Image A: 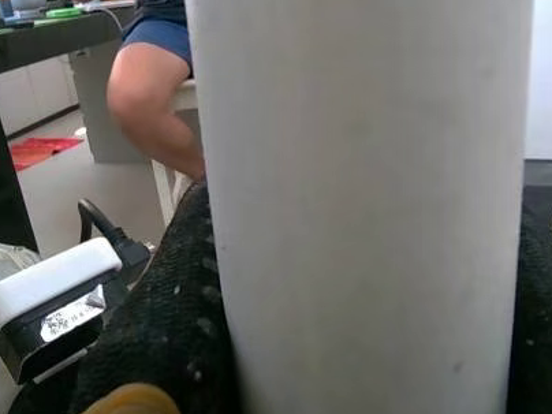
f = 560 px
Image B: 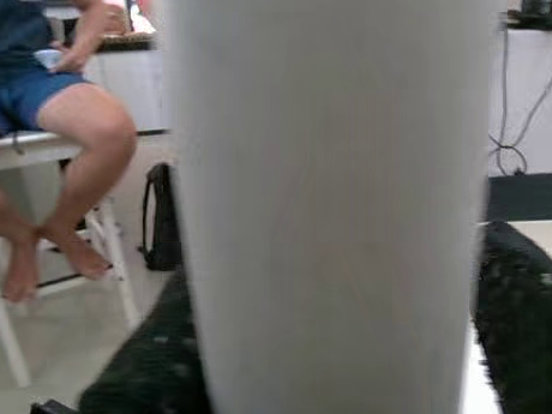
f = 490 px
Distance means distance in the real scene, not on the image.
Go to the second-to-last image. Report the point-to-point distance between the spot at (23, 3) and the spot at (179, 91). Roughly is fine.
44 centimetres
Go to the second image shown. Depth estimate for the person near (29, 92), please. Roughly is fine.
104 centimetres
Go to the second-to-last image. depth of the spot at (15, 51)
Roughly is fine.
105 centimetres
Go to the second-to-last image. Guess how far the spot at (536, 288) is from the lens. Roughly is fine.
6 centimetres
